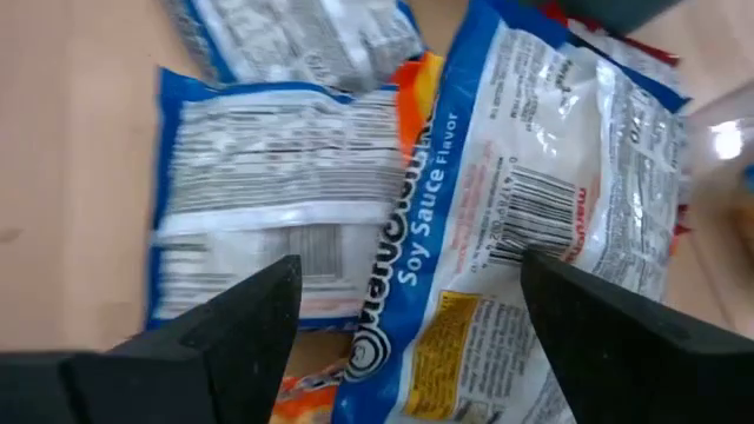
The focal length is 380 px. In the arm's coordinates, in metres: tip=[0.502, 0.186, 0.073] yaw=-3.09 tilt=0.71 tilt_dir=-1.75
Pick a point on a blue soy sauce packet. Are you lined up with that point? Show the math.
Blue soy sauce packet: pixel (495, 201)
Spot straight below the gripper: (414, 278)
Offset right in the image ≈ 0.023 m
Offset up in the image ≈ 0.022 m
Image right, in the arm's axes = (cos(yaw), sin(yaw)) = (cos(-3.09), sin(-3.09)) = (-0.999, -0.052)
Image up, in the arm's axes = (-sin(yaw), cos(yaw)) = (0.052, -0.999)
Move = offset right × image right + offset up × image up = 0.023 × (-0.999, -0.052) + 0.022 × (0.052, -0.999) = (-0.022, -0.023) m
Goal = tip + move = (0.502, 0.186) + (-0.022, -0.023) = (0.480, 0.163) m
Distance to move = √((-0.022)² + (-0.023)²) = 0.032 m
Lined up (within 0.02 m)? 0.032 ≥ 0.02, so no
